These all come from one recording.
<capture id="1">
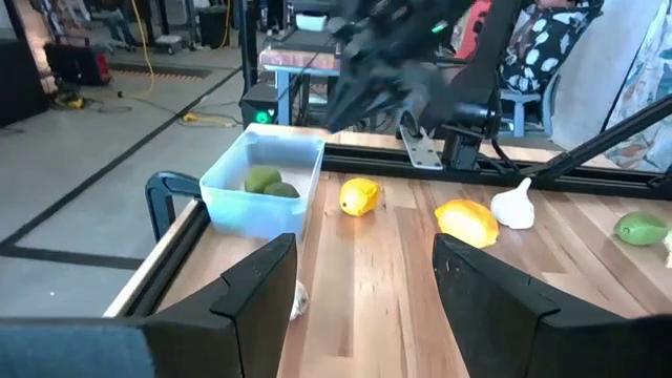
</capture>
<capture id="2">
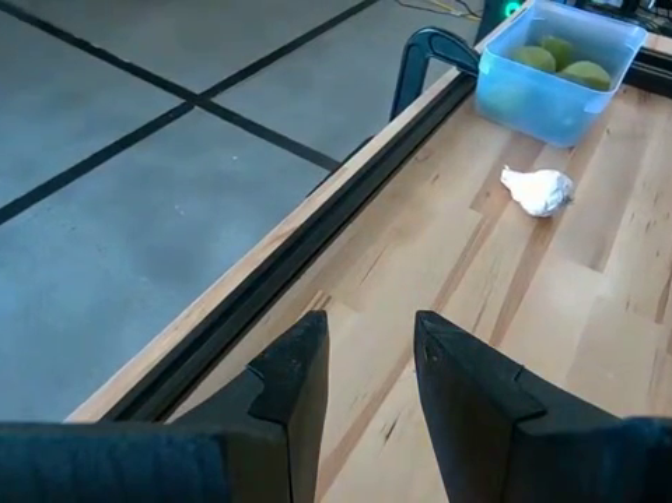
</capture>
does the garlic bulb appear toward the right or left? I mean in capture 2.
Right.
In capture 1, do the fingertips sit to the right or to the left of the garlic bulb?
Left.
